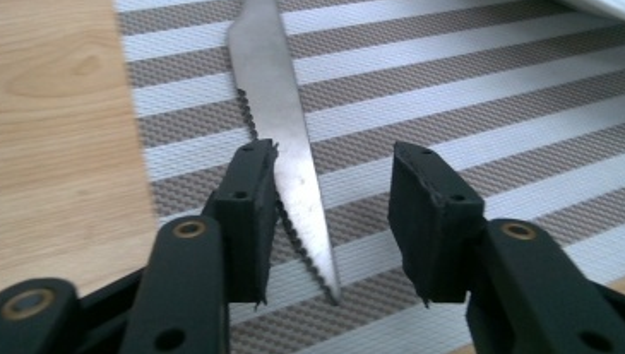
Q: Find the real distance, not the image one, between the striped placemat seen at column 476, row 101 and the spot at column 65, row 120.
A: Measured in 3D, the distance from the striped placemat seen at column 476, row 101 to the spot at column 65, row 120 is 14.0 centimeters.
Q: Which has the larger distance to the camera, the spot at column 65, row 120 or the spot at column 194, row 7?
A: Of the spot at column 65, row 120 and the spot at column 194, row 7, the more remote from the camera is the spot at column 194, row 7.
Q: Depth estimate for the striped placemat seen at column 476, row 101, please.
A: The distance between the lens and the striped placemat seen at column 476, row 101 is 13.9 centimeters.
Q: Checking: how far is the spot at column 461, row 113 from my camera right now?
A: The distance from the camera to the spot at column 461, row 113 comes out to 13.5 centimeters.
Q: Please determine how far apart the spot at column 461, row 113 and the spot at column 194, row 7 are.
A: The estimated distance from the spot at column 194, row 7 to the spot at column 461, row 113 is 10.6 centimeters.
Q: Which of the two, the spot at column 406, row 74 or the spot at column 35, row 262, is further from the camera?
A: Comparing the spot at column 35, row 262 and the spot at column 406, row 74, the more distant object is the spot at column 406, row 74.
